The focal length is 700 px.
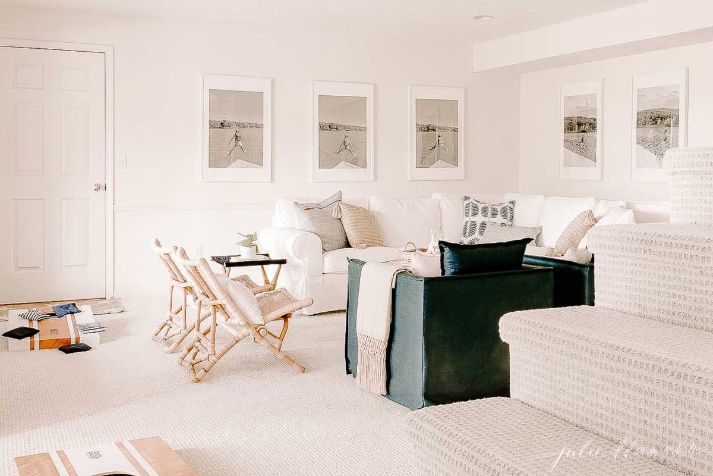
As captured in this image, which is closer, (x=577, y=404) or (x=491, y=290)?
(x=577, y=404)

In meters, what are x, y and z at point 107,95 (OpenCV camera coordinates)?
(-2.29, -1.31, 6.43)

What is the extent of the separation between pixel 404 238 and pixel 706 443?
17.7 ft

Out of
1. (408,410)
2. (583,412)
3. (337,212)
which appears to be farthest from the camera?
(337,212)

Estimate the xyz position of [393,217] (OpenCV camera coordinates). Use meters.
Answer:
(0.35, -0.20, 6.75)

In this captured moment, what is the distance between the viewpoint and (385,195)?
764 centimetres

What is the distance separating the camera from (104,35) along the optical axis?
6406mm

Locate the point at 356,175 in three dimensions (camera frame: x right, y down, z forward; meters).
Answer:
(0.00, -0.67, 7.48)

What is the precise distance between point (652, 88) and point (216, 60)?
419cm

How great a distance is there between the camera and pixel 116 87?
6.45m

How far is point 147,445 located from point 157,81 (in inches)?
180

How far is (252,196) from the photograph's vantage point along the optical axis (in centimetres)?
703

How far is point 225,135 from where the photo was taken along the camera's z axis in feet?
22.5

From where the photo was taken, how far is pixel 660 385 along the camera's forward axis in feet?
4.75

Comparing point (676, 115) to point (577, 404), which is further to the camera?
point (676, 115)

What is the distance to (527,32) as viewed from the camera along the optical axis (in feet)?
23.4

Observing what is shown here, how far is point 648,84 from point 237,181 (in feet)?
13.4

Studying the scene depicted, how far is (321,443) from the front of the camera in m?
3.05

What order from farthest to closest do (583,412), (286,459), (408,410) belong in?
(408,410)
(286,459)
(583,412)

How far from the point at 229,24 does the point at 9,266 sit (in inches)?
120

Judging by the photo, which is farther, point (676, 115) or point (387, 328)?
point (676, 115)

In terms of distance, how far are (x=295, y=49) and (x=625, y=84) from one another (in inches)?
131

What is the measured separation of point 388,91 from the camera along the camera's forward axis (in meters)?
7.59
